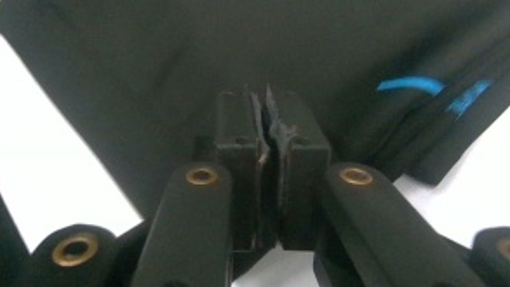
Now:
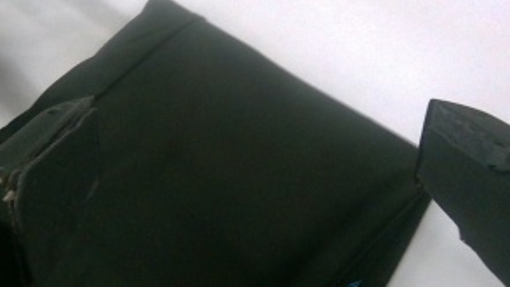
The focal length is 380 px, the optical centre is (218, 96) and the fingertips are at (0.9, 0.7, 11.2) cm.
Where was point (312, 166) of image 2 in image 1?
out of view
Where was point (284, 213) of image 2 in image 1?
[399, 12]
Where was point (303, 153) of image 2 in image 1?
out of view
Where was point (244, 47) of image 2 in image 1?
out of view
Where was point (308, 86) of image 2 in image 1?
out of view
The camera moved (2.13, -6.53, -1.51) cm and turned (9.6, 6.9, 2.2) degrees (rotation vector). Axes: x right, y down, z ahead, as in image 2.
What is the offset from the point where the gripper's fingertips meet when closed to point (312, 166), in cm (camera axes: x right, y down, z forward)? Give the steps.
Match in image 1: out of view, so can't triangulate
Depth by eye ≈ 19.6 cm
Right of the camera = (x - centre x) · depth / focal length = (312 - 218) · 19.6 / 380 = 4.8 cm
Down from the camera = (y - centre y) · depth / focal length = (166 - 96) · 19.6 / 380 = 3.6 cm
Offset = (right, down, depth) - fingertips = (4.8, 3.6, 19.6) - (0.9, 0.7, 11.2) = (3.9, 2.9, 8.4) cm
Between the fingers? no
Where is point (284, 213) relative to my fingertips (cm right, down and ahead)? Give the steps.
Match in image 1: (399, 12)
Lens distortion: small
Corrected for the turn = (399, 12) rotated by (-9.6, -6.9, -2.2) degrees = (340, 74)
Disparity in y = 74 - 213 = -139 px
Pixels from centre = 74 - 96 = -22 px
Depth = (focal length · move down - pixels from centre · move ahead) / disparity = (380 · (-6.53) - (-22) · (-1.51)) / (-139) = (-2481.4 - 33.22) / (-139) = -2514.62 / (-139) = 18.1 cm
Right of the camera = (x - centre x) · depth / focal length = (284 - 218) · 18.1 / 380 = 3.1 cm
Down from the camera = (y - centre y) · depth / focal length = (213 - 96) · 18.1 / 380 = 5.6 cm
Offset = (right, down, depth) - fingertips = (3.1, 5.6, 18.1) - (0.9, 0.7, 11.2) = (2.2, 4.9, 6.9) cm
Between the fingers? no
